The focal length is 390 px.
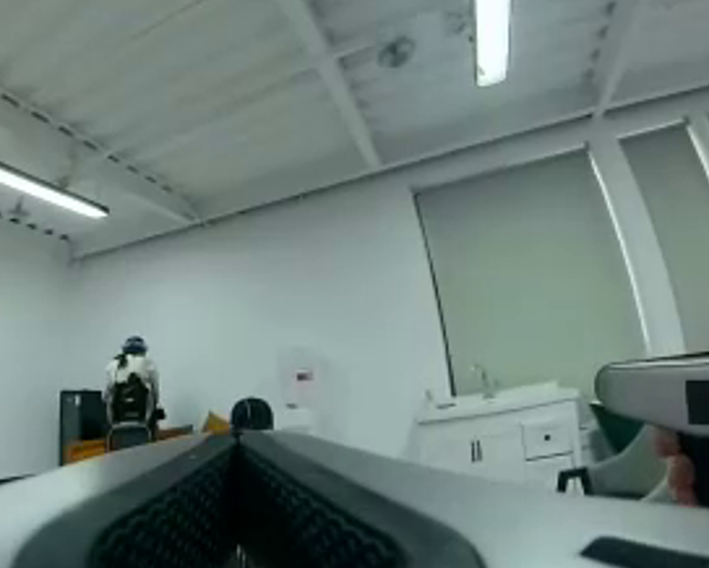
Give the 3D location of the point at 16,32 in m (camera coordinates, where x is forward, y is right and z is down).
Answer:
(1.254, -1.641, -1.283)

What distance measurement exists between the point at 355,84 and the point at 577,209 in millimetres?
2069

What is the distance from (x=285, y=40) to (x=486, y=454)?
2.701 metres

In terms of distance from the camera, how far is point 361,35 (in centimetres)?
200.9

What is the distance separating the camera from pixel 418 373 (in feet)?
10.286

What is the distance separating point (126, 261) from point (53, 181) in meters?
1.376

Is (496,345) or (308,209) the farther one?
(308,209)

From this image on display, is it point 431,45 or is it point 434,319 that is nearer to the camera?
point 431,45

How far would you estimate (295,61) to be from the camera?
209.5cm

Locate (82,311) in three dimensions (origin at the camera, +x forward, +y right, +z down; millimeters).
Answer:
(3895, -3148, 400)

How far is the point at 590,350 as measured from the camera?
298.8cm

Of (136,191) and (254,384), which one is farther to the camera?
(254,384)

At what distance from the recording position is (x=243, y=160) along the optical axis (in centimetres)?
307.6

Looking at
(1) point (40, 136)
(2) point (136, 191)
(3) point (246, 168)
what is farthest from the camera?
(3) point (246, 168)

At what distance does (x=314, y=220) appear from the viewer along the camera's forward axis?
352.0 centimetres

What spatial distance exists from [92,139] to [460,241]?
9.877 feet

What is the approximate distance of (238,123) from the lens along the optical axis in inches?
101.22

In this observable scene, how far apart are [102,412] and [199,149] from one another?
9.634 ft

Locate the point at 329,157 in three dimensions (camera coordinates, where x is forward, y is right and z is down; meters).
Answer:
(3.329, -0.187, -1.097)

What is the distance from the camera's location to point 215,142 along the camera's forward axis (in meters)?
2.733

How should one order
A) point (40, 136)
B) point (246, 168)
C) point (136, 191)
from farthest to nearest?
point (246, 168) → point (136, 191) → point (40, 136)

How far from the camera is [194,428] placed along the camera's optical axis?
3.365 m

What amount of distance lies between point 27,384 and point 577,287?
5.315 metres
